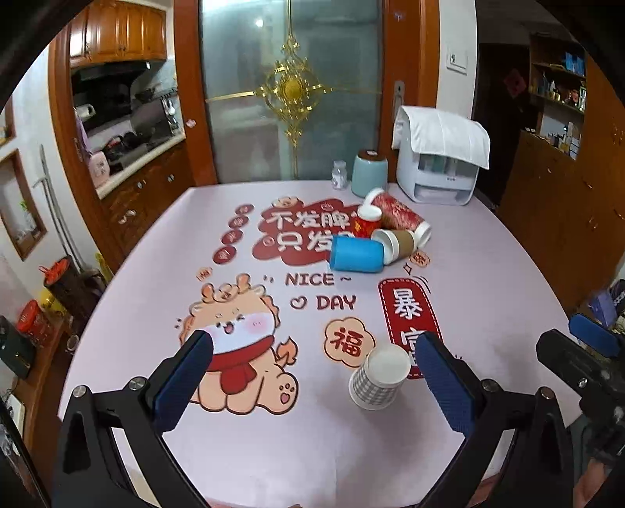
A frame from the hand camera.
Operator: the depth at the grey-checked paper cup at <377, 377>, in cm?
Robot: Looks like 24.2 cm.
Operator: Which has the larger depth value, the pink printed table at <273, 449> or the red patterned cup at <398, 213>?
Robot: the red patterned cup
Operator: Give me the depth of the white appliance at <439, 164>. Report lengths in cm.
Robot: Somewhere near 61.5 cm.
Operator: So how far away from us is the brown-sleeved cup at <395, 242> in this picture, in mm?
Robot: Its depth is about 450 mm.
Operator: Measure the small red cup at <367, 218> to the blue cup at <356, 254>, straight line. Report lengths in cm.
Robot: I get 10.3 cm.
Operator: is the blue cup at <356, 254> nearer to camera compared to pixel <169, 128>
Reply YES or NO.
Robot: YES
